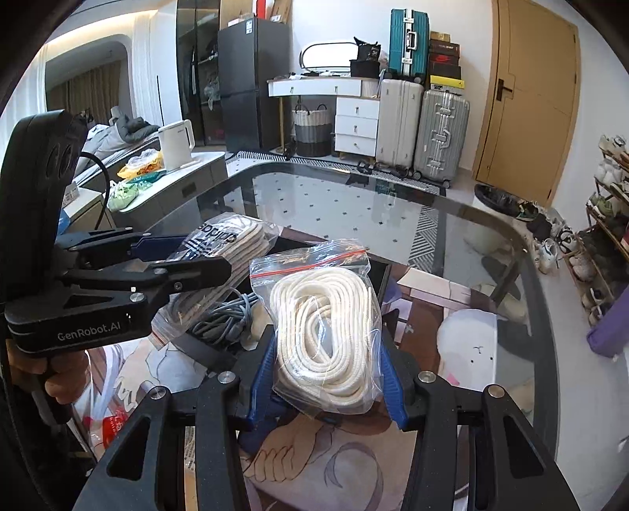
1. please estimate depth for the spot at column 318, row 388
From the viewpoint of this photo, the spot at column 318, row 388 is 94 mm away.
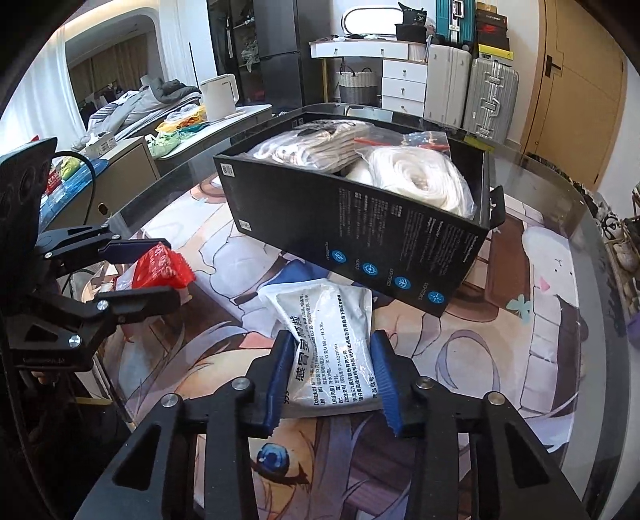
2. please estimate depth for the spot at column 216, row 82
From the viewpoint of this photo, the spot at column 216, row 82 is 727 mm away.
